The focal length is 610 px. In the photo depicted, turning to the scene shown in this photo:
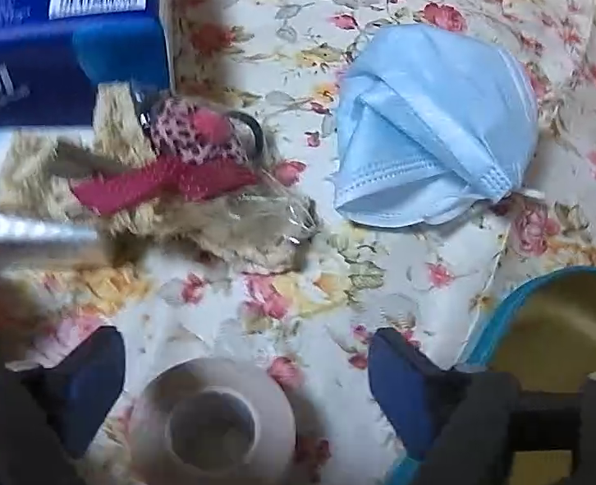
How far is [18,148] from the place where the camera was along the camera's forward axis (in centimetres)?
20.2

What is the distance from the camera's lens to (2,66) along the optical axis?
0.707 ft

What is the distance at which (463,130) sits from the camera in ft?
0.702

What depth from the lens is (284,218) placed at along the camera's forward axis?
222 millimetres

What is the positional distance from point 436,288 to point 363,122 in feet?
0.225

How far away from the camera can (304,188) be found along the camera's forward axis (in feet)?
0.801

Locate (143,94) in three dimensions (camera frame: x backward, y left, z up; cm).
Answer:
(-21.4, 5.7, 5.4)

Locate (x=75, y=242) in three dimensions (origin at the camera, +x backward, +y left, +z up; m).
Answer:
(-0.204, 0.077, -0.001)

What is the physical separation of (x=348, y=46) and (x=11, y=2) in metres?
0.164

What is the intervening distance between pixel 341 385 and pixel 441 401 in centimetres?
10.9

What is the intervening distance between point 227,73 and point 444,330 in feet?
0.508

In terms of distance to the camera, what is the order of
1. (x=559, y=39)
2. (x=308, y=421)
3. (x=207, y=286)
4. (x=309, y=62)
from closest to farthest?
(x=308, y=421) < (x=207, y=286) < (x=309, y=62) < (x=559, y=39)

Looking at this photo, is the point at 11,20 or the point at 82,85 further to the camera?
the point at 82,85

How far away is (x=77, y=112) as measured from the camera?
0.244 meters

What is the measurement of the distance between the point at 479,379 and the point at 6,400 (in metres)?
0.072

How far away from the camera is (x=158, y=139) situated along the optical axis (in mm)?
208

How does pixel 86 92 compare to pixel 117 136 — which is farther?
pixel 86 92

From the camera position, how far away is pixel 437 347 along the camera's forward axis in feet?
0.699

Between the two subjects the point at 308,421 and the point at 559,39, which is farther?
the point at 559,39

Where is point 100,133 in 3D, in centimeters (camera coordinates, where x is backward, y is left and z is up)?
(-21.1, 7.2, 3.9)

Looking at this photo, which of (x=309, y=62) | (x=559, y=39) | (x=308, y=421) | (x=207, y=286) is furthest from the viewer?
(x=559, y=39)

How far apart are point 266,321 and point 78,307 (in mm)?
69

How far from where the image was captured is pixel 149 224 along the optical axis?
195 mm
